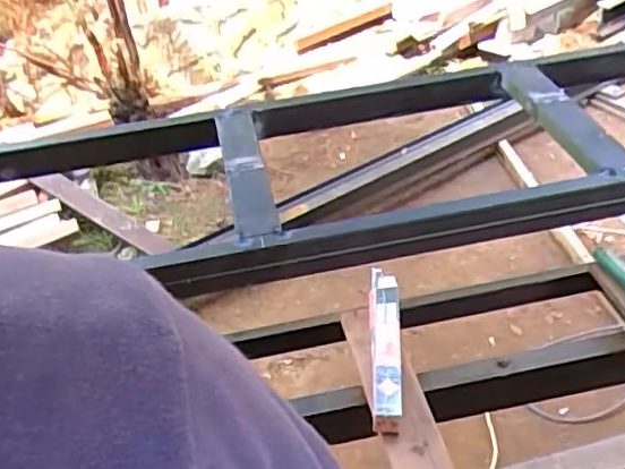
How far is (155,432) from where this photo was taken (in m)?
0.157

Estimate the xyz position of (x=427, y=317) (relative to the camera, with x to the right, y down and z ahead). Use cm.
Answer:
(23.7, 17.1, 144.6)

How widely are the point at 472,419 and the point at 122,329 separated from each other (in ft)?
6.133

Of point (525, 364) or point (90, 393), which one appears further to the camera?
point (525, 364)

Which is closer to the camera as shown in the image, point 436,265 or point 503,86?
point 503,86

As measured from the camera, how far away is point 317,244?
0.879 m

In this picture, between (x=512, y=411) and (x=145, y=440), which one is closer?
(x=145, y=440)

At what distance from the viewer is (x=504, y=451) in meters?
1.947

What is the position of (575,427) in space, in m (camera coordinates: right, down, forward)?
(0.754, 0.553, 2.014)

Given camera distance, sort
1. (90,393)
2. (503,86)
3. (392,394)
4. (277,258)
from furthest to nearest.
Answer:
(503,86) → (392,394) → (277,258) → (90,393)

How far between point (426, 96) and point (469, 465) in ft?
3.574

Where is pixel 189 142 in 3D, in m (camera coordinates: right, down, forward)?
(-0.217, -0.163, 1.235)

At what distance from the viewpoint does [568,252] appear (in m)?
2.706

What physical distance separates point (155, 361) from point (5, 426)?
0.121ft

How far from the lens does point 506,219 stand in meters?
0.938

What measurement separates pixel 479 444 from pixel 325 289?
900mm

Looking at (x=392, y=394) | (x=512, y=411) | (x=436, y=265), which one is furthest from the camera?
(x=436, y=265)

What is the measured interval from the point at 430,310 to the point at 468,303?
0.258 feet

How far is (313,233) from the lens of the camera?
2.913ft

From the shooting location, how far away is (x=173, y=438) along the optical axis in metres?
0.160

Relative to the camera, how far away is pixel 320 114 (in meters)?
1.248

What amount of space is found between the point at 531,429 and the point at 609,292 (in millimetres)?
704

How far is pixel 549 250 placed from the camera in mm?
2698
